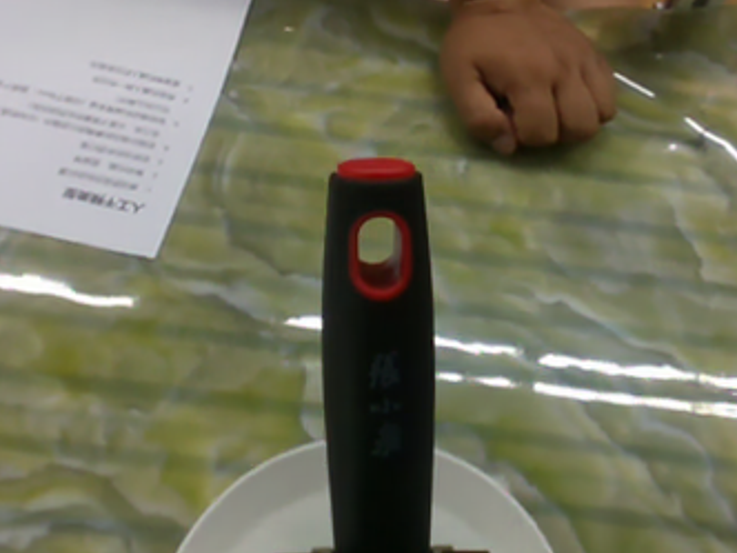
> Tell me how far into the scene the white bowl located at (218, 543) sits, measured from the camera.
~47.2 cm
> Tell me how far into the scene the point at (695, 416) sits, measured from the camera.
~59.0 cm
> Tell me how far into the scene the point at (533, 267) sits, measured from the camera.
~63.6 cm
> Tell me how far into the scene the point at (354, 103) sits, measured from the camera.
~69.3 cm
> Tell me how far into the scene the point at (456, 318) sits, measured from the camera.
~61.3 cm
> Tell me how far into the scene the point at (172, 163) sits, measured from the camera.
~65.7 cm
